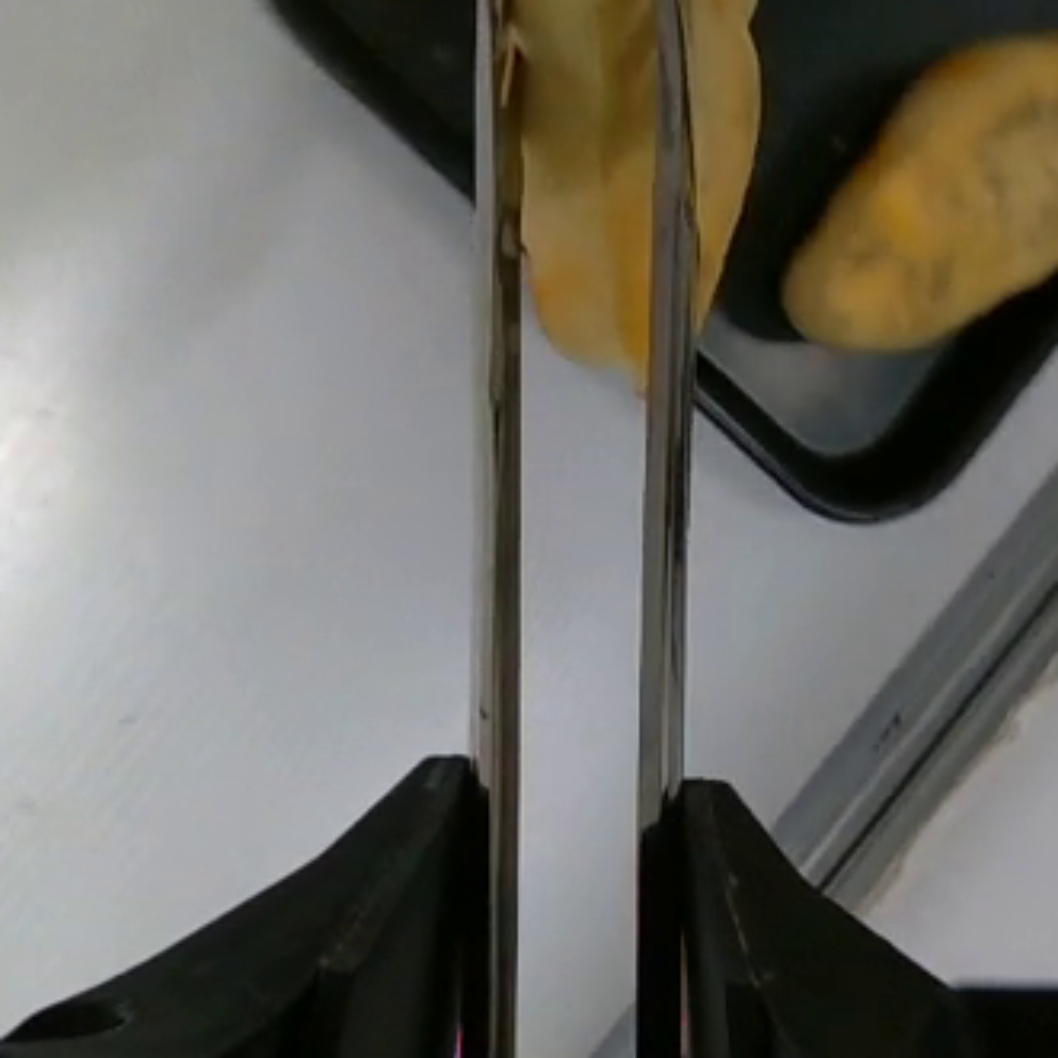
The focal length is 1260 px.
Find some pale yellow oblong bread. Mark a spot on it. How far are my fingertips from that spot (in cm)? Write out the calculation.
Where the fingertips would meet: at (572, 794), depth ≈ 14.9 cm
Pale yellow oblong bread: at (1024, 145), depth ≈ 32.4 cm
Ahead = object depth - fingertip depth = 32.4 - 14.9 = 17.5 cm
Right of the fingertips ≈ 11.0 cm
Down from the fingertips ≈ -14.9 cm
Straight-line distance = √(ahead² + right² + down²) = √(17.5² + 11.0² + (-14.9)²) = 25.5 cm
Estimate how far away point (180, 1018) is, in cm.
7.4
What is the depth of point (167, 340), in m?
0.30
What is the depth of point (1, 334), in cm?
28.9
